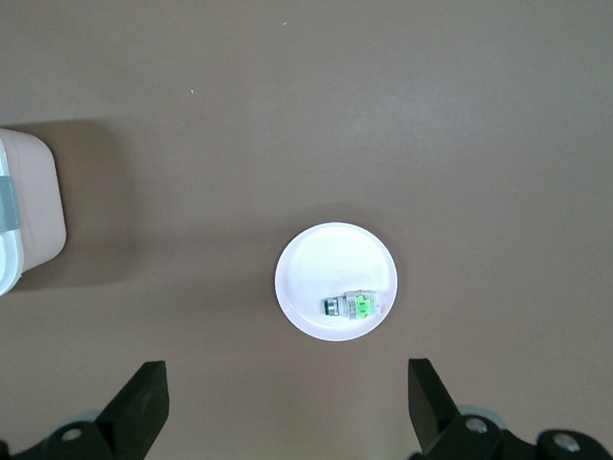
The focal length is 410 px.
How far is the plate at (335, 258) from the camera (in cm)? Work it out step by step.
True span ≈ 18.4 cm
Opposite edges: (275, 281), (396, 281)
Span in the image = 396 − 275 = 121 px
Distance from the camera = focal length × true span ÷ span in the image = 410 × 18.4 ÷ 121 = 62.3 cm
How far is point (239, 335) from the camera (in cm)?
65.1
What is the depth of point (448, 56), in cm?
58.5
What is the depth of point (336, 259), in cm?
62.3
